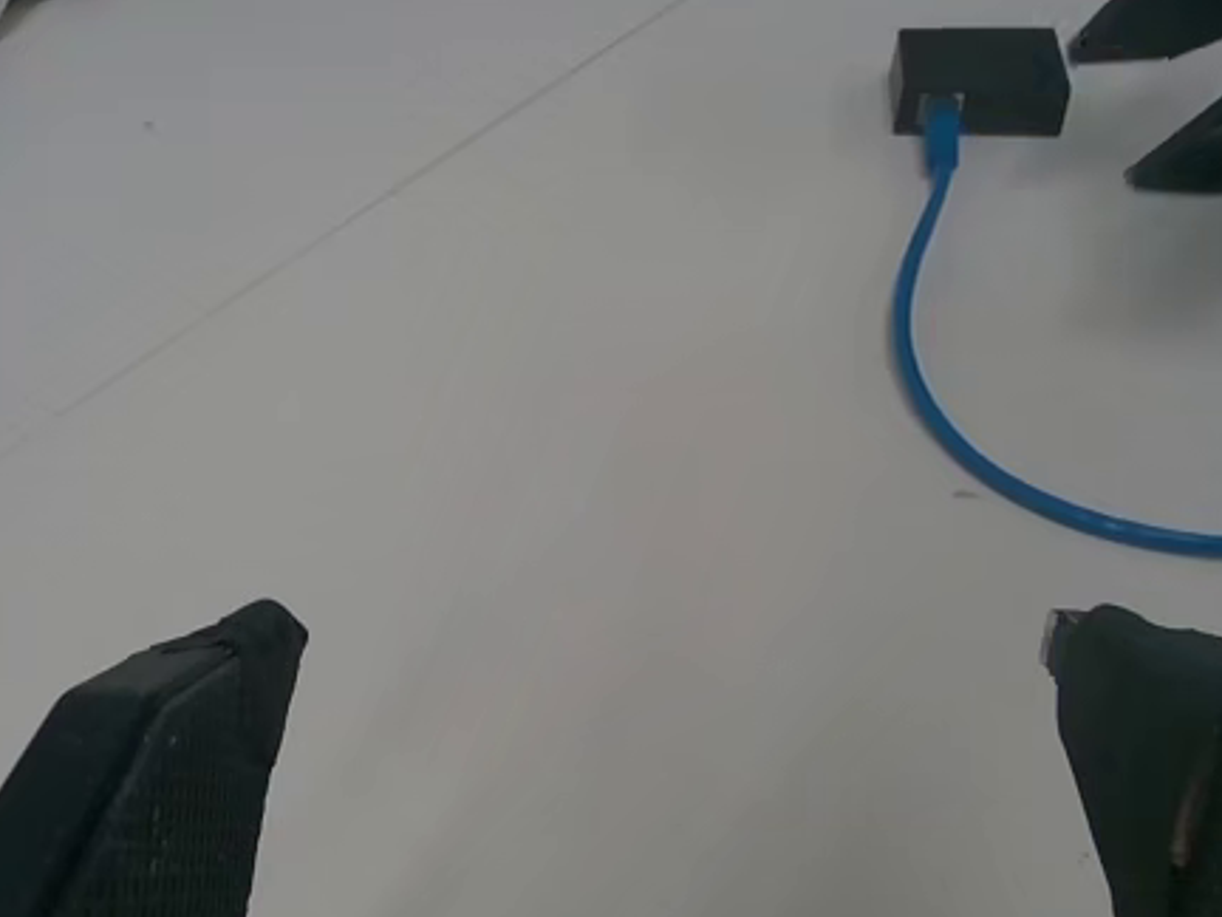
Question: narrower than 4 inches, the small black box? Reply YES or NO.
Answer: YES

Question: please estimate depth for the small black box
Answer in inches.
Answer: 13.2 inches

